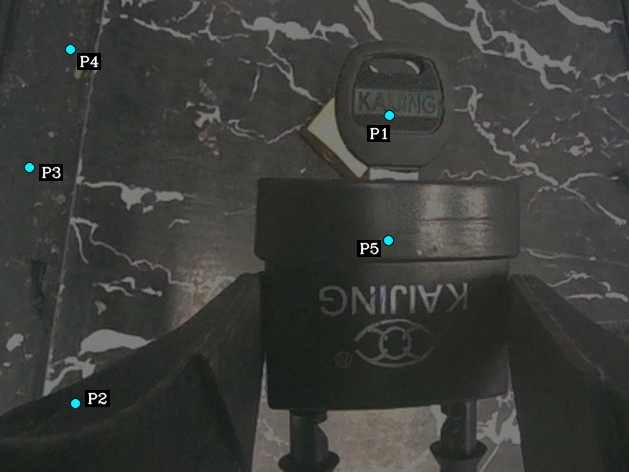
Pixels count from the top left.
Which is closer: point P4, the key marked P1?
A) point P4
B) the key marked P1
B)

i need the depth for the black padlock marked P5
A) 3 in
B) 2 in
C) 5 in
C)

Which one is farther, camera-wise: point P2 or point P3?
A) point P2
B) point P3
B)

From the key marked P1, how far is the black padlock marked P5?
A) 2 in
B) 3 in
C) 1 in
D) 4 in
C)

